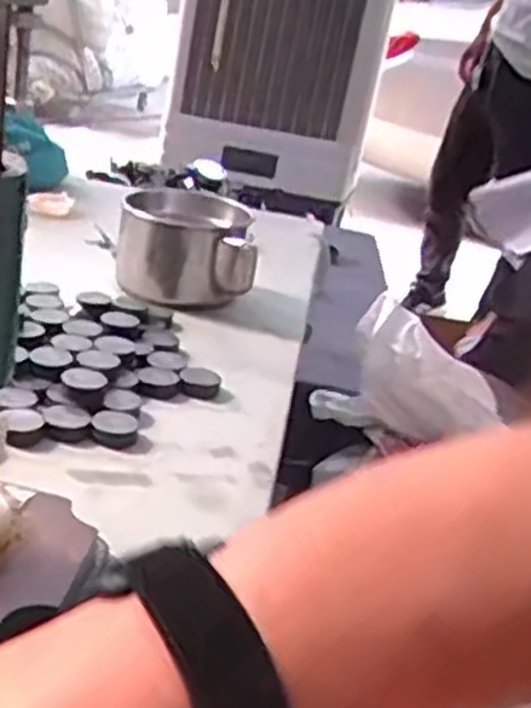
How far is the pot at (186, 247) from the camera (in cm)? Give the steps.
Edge pixels: (115, 248), (258, 248)
Physical size ≈ 14.5 cm
Apparent size = 258 - 115 = 143 px
Focal length ≈ 900 px
Depth = focal length × physical size / apparent size = 900 × 14.5 / 143 = 91.3 cm
